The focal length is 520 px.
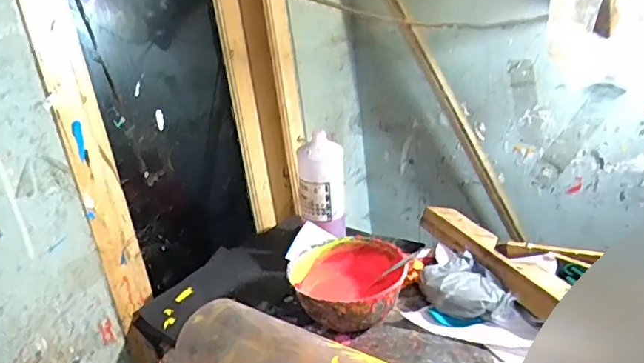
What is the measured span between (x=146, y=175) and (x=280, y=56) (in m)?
0.361

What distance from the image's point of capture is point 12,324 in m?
0.688

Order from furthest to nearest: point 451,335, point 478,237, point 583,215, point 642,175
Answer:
1. point 583,215
2. point 642,175
3. point 478,237
4. point 451,335

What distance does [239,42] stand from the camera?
103.7 centimetres

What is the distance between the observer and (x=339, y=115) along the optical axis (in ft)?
4.006

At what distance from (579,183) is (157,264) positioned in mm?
810

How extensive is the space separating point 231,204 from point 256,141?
0.145 meters

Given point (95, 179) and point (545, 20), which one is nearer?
point (95, 179)

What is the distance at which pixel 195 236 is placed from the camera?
103.9 centimetres

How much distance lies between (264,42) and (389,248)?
1.613ft

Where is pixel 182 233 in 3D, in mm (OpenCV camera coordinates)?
(-273, 102, 1023)

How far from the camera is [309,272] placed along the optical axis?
824 mm

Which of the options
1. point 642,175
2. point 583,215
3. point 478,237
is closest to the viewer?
point 478,237

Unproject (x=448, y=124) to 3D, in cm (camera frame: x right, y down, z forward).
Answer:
(27.7, -12.4, 113.9)

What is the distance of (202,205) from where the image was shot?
3.484ft

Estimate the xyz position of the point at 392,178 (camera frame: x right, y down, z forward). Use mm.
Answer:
(174, -6, 1288)

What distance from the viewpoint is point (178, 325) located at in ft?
2.661

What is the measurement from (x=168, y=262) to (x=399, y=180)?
59.2 centimetres

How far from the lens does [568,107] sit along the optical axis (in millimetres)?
958

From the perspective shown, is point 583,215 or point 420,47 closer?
point 420,47

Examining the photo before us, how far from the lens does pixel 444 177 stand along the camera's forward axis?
1.147 m

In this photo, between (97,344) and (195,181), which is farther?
(195,181)

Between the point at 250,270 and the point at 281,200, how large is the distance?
0.254m
